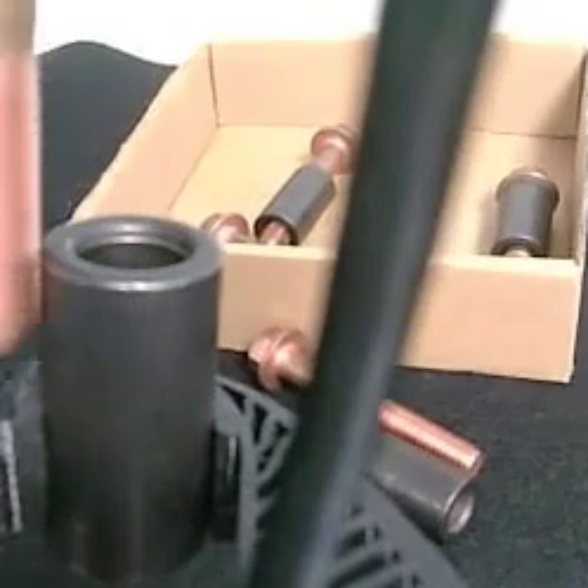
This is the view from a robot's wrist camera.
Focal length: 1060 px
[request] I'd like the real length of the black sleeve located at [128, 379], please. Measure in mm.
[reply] Best guess, 41 mm.
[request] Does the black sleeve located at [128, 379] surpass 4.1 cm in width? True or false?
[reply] false
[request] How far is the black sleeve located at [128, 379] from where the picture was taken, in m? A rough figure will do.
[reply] Maybe 0.11 m.
